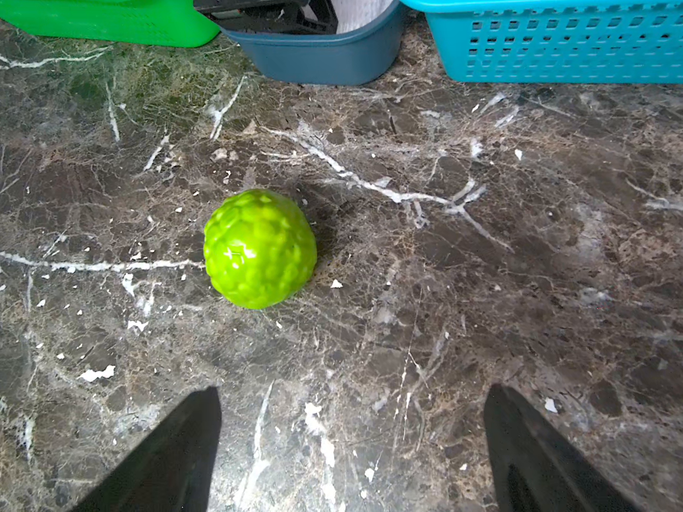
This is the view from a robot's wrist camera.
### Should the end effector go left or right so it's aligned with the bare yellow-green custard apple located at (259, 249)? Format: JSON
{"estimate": "left"}

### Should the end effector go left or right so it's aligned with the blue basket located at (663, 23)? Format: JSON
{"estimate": "right"}

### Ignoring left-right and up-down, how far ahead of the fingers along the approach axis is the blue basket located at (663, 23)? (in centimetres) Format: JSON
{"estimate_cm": 15.4}

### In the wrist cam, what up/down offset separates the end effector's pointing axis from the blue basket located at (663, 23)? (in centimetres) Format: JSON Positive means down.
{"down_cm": -8.8}

